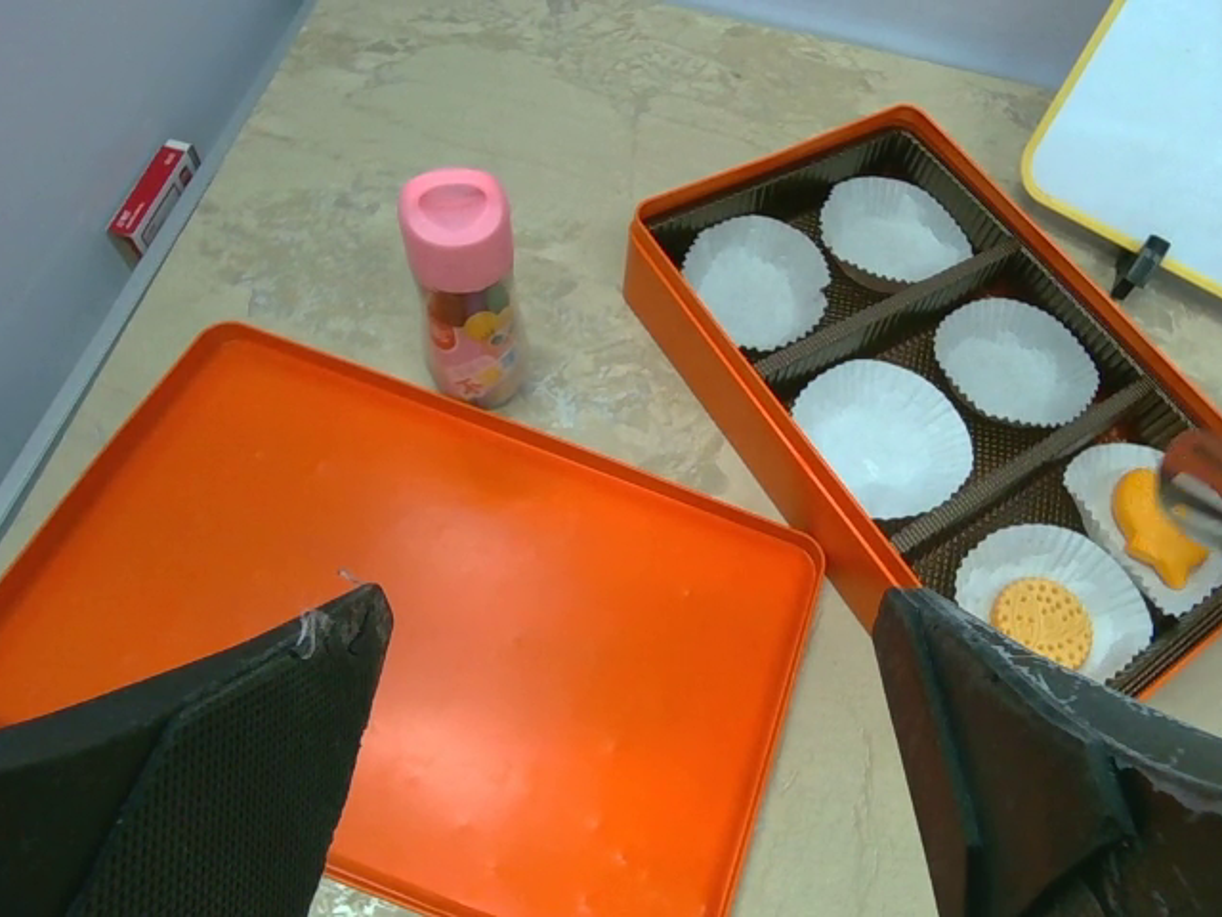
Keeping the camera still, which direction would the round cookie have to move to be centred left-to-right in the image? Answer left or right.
Left
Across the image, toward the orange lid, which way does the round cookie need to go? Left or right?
Left
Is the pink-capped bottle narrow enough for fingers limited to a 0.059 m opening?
Yes
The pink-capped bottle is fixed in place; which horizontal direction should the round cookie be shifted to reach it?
Left
